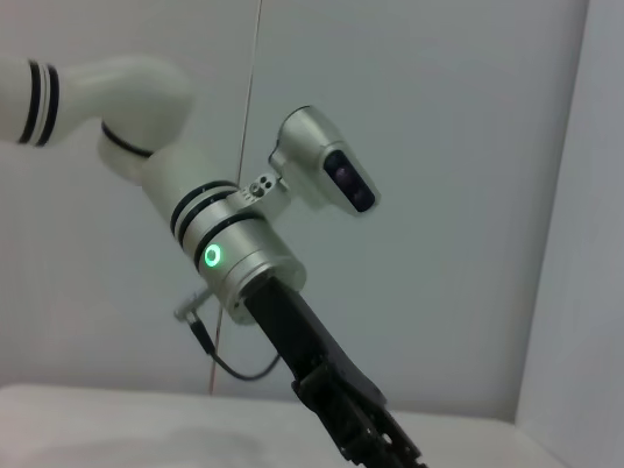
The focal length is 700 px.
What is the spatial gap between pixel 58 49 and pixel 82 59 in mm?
23

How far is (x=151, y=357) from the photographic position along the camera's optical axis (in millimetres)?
777

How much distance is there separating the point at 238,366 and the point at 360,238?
201mm

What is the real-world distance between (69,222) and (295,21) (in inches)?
12.42

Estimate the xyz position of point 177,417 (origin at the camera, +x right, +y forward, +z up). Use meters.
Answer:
(-0.139, 0.724, -0.189)

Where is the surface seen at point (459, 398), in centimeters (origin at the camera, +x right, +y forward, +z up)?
(17.7, 85.3, -19.9)

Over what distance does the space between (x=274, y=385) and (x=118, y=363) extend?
0.176 metres

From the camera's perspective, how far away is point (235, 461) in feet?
2.119

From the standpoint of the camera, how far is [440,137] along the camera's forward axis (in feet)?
2.597

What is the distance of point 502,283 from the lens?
83.6cm

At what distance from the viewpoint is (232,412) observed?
755 mm

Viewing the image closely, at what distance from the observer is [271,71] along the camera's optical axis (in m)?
0.744

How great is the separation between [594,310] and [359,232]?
258 millimetres

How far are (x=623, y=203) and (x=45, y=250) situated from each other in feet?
1.932

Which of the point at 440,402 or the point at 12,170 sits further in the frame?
the point at 440,402

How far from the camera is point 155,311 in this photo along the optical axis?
76.7 centimetres

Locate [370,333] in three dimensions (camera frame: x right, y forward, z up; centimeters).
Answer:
(6.8, 81.7, -11.6)

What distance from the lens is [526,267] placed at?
0.838 m

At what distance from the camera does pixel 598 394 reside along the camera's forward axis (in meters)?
0.724
